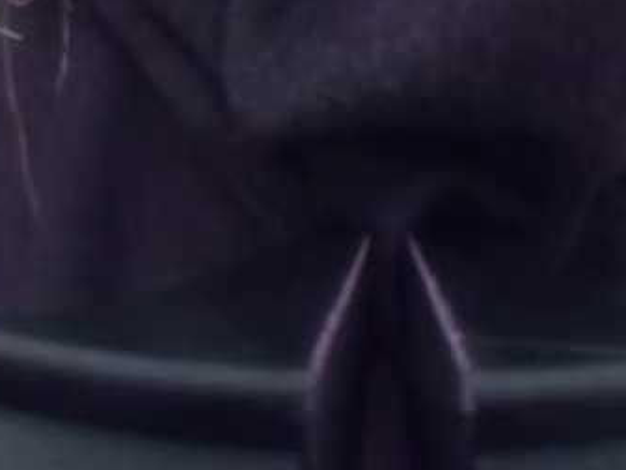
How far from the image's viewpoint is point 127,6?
126 mm

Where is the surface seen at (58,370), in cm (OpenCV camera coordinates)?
(-1.8, 1.0, 4.2)

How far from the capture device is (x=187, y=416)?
4.3 centimetres

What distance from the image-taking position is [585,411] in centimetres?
4.0

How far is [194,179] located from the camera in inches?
5.09

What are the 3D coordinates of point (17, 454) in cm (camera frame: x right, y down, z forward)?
(-2.1, 1.7, 4.1)

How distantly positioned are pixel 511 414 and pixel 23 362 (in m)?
0.03

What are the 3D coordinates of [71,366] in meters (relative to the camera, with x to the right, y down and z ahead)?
(-0.017, 0.010, 0.042)

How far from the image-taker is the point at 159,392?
0.04 m

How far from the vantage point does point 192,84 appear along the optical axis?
0.406 feet

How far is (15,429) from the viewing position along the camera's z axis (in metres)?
0.04

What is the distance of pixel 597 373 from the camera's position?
39 mm

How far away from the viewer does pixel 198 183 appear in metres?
0.13
